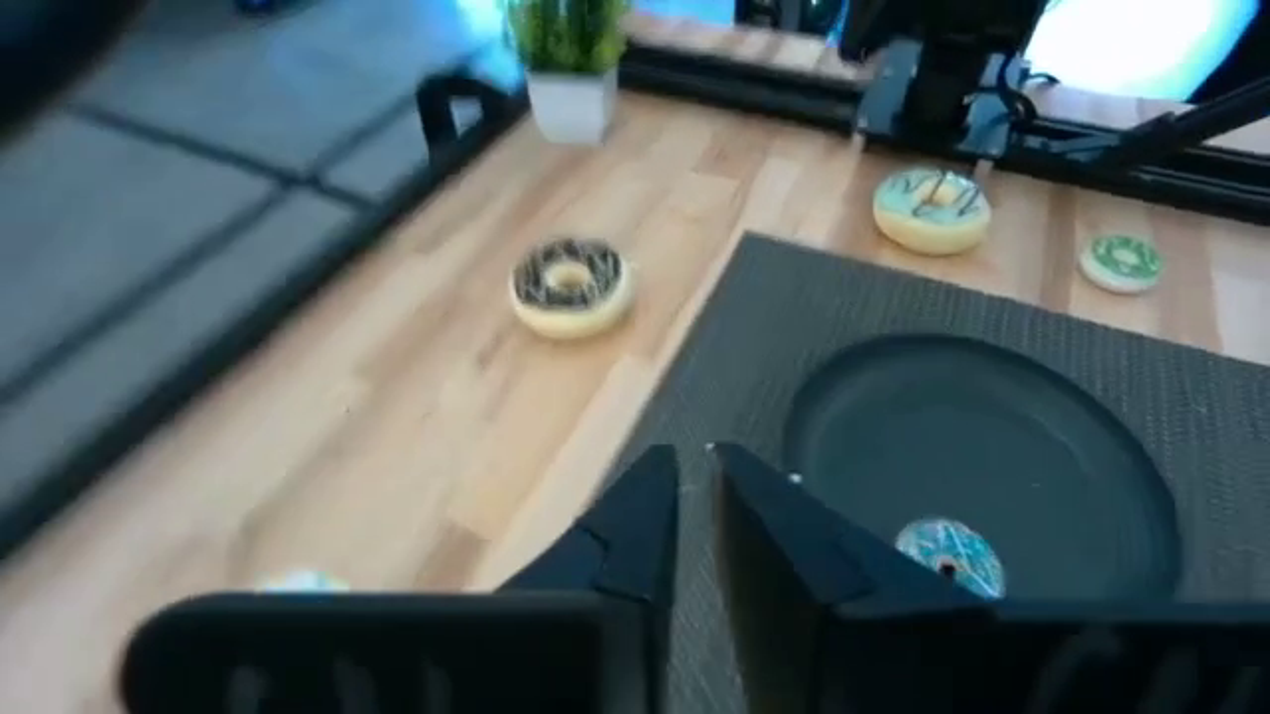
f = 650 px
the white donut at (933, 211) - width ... 8.3cm
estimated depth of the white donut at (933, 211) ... 47.4cm
